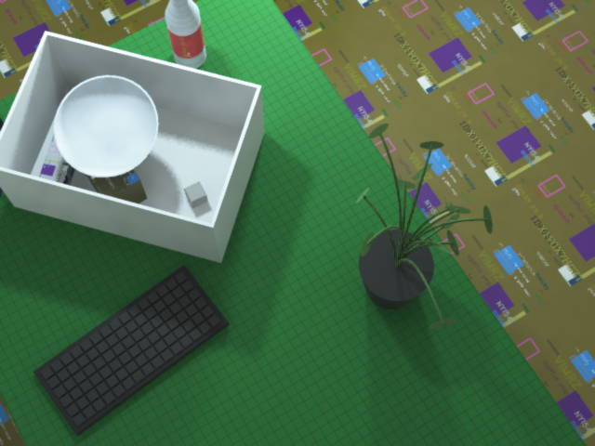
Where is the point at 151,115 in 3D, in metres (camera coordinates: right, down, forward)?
(-0.246, -0.180, 1.612)

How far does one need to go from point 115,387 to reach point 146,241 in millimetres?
258

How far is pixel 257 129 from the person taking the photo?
1.65 metres

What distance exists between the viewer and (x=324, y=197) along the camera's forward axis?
66.68 inches

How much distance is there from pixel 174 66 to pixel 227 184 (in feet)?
0.77

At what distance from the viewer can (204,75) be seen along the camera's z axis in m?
1.59

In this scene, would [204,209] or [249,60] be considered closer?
[204,209]

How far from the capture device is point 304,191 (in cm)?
169.8

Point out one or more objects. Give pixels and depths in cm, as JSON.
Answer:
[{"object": "block", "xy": [195, 194], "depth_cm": 166.0}, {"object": "bowl", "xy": [106, 125], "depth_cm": 163.3}]

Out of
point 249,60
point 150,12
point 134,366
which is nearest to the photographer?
point 134,366

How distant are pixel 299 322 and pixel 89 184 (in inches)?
17.65

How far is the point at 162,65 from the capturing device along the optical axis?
5.257 ft

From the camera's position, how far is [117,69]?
1.66m

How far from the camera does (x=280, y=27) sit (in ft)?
5.97

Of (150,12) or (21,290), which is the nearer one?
(21,290)

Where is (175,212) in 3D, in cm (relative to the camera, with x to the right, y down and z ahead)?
(-21.4, -1.9, 168.0)

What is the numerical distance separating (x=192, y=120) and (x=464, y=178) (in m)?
0.91

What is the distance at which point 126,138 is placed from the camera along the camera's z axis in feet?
5.34
